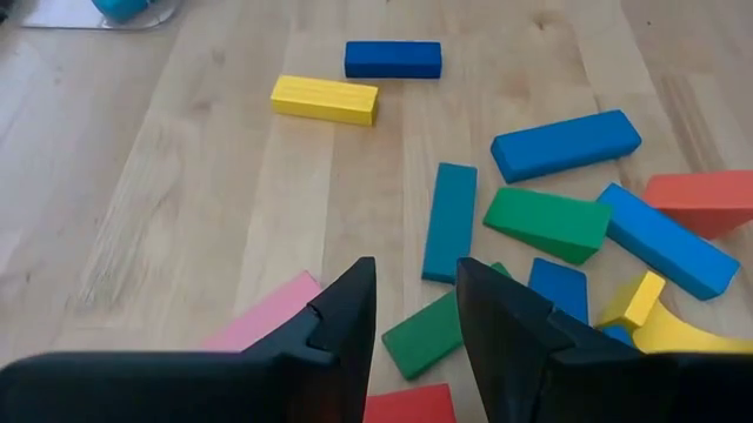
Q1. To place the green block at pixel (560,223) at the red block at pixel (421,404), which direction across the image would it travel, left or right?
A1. Left

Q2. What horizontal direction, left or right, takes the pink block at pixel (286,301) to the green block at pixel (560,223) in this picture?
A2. Right

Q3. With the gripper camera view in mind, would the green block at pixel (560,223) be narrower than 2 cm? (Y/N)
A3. N

